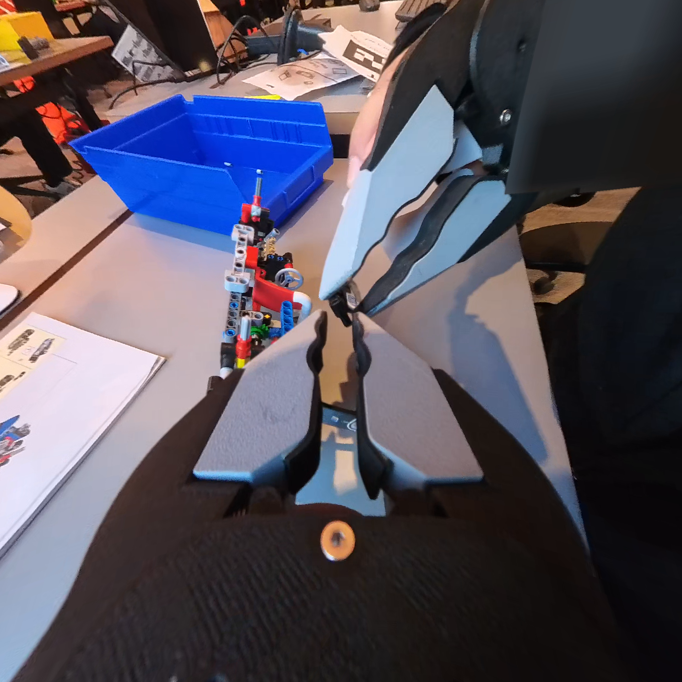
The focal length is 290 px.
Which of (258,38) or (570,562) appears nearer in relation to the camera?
(570,562)

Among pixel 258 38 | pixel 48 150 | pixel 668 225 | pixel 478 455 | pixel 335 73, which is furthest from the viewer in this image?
pixel 48 150

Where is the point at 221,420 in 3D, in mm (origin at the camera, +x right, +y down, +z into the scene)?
(-32, 21, 77)

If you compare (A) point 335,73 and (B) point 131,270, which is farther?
(A) point 335,73

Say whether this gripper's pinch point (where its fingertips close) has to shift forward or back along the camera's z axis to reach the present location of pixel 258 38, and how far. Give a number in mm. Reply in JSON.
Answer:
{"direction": "forward", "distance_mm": 592}

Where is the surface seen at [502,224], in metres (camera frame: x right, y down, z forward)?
(0.086, -0.062, 0.153)

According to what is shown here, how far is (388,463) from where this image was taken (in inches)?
2.67

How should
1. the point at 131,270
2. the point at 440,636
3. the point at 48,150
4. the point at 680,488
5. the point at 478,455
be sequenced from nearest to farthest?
1. the point at 440,636
2. the point at 478,455
3. the point at 680,488
4. the point at 131,270
5. the point at 48,150

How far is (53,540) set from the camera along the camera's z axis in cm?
20.3

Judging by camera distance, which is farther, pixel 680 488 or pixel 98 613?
pixel 680 488

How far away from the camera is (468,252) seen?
0.508 ft

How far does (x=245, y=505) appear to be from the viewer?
62 millimetres

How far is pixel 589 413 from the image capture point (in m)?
0.202

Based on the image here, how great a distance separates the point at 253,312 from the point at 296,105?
400 millimetres

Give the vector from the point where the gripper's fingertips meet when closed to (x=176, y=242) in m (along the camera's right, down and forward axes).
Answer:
(-0.237, -0.128, 0.260)

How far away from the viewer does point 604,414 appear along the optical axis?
0.609 ft

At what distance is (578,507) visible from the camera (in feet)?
0.628

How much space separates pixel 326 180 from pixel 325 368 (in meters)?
0.368

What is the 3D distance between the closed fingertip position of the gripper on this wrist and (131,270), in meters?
0.367

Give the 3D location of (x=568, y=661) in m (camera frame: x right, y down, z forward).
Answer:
(0.030, 0.043, 0.038)

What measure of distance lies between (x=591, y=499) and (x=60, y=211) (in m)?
0.785

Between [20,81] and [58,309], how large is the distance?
190.8cm

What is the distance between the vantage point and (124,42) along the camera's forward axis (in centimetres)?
229.9

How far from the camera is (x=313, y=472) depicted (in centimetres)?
7.7

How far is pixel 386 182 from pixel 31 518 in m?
0.330

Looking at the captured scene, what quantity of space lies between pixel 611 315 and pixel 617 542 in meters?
0.136

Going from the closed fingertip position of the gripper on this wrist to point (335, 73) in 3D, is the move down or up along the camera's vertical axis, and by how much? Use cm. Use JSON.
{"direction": "up", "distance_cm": 49.4}
